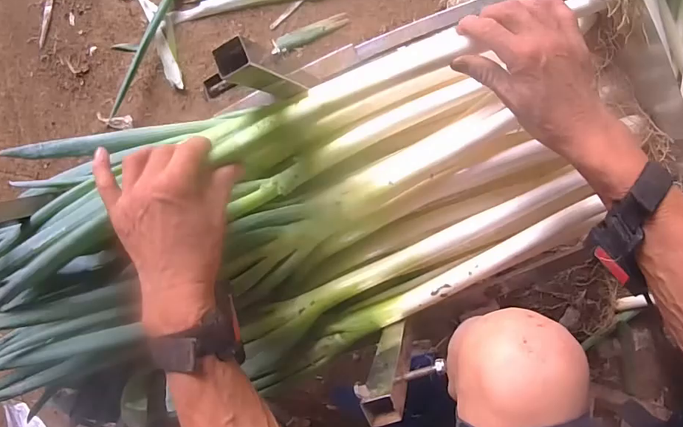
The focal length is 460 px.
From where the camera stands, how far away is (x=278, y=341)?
1.431 feet

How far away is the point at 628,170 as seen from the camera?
276 mm

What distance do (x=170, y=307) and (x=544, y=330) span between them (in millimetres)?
259

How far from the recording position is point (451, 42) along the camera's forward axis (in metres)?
0.43

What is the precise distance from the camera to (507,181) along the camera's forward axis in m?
0.46

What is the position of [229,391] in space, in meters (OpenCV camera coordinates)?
(-0.077, 0.121, 0.287)

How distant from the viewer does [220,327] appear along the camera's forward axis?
11.70 inches

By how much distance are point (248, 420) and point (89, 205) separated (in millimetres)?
284

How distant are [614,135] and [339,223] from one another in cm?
25.3

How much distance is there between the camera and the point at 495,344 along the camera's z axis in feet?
0.96

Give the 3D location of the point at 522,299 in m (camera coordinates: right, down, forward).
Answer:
(0.295, 0.137, 0.690)

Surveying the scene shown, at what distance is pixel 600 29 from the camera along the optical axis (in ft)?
1.24

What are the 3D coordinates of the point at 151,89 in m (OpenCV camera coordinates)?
(-0.354, -0.235, 0.776)

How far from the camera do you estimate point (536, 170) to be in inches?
18.16

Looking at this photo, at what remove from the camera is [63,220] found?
0.41 metres
